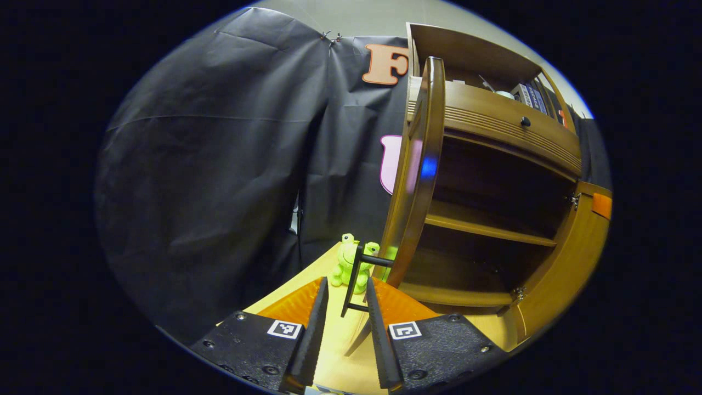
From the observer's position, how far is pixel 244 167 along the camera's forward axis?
16.14 inches

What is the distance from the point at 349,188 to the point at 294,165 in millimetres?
294

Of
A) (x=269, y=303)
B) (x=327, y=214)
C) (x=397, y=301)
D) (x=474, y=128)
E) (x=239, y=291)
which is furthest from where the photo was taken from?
(x=327, y=214)

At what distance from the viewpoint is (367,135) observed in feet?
2.247

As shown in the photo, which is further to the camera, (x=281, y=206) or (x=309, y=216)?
(x=309, y=216)

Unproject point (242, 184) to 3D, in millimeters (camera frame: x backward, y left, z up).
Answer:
(-414, 298, 44)

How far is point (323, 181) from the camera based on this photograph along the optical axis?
2.239ft

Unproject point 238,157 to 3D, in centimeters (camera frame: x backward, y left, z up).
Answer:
(-39.0, 30.0, 12.3)

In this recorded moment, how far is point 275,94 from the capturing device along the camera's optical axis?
1.394ft

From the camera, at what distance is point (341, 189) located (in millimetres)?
731

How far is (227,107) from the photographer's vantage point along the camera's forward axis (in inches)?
12.51

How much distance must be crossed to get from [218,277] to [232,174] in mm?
386

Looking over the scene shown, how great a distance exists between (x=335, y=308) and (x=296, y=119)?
707mm

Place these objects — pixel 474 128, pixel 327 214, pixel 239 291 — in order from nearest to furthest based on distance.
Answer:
pixel 474 128, pixel 239 291, pixel 327 214

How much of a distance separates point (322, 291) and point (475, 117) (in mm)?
397

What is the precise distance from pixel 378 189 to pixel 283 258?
55.0 centimetres

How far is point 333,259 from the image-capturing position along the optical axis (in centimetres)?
72.1

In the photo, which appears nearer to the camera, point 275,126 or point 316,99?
point 275,126

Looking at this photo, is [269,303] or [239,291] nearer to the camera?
[269,303]

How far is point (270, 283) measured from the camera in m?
0.650

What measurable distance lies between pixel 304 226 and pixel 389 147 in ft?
1.684

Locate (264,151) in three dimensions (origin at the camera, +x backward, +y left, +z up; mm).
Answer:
(-444, 249, 152)

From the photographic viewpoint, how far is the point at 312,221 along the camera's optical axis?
73.6 cm
